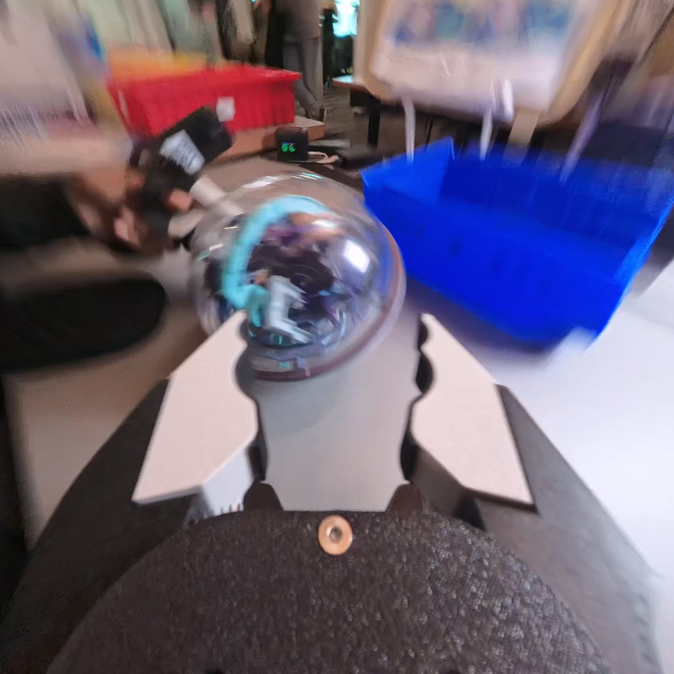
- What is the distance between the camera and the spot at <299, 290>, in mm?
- ~175 mm
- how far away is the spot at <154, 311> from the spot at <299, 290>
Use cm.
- ~20.9 cm
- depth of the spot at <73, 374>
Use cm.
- ~25.4 cm
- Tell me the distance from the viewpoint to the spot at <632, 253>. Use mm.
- ~347 mm
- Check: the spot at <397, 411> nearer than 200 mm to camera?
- nope
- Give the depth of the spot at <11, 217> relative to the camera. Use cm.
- ~28.8 cm
